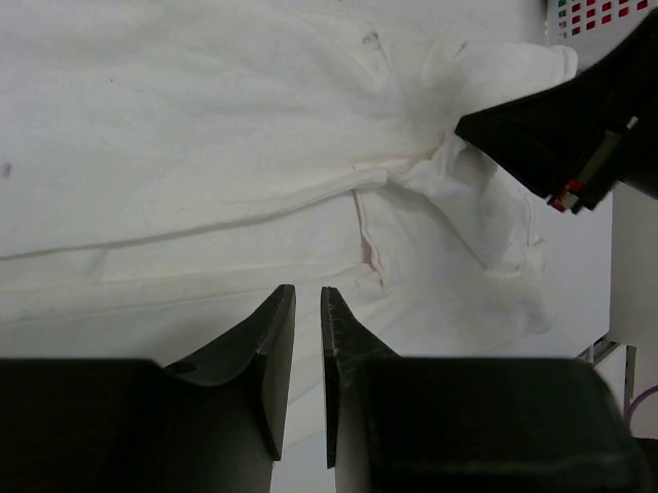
What's the distance from my viewpoint to the spot at pixel x=53, y=28?
A: 0.077 m
B: 0.039 m
C: 0.152 m

C: 0.152 m

Now determine: the spot at pixel x=366, y=279 or the spot at pixel x=644, y=349, which is farther from the camera?
A: the spot at pixel x=366, y=279
B: the spot at pixel x=644, y=349

B: the spot at pixel x=644, y=349

In this picture, how far from the camera is the spot at pixel x=436, y=55?
A: 0.615 m
B: 0.303 m

B: 0.303 m

0.14 m — is the spot at pixel x=427, y=72 closer than that to the camera?
A: Yes
B: No

B: No

Distance from camera to the spot at pixel x=596, y=282: does it exceed 1 m?
A: No
B: Yes

A: No

